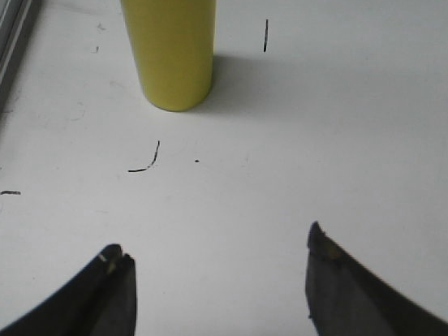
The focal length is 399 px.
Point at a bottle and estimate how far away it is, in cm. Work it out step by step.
Pixel: (166, 37)
Edges: (130, 43), (214, 43)
Apparent size = 214 − 130 = 84 px
True size ≈ 5.9 cm
Distance = focal length × true size / apparent size = 399 × 5.9 / 84 = 28.0 cm
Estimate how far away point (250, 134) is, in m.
0.34
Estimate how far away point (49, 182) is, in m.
0.32
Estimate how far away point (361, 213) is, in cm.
31.9
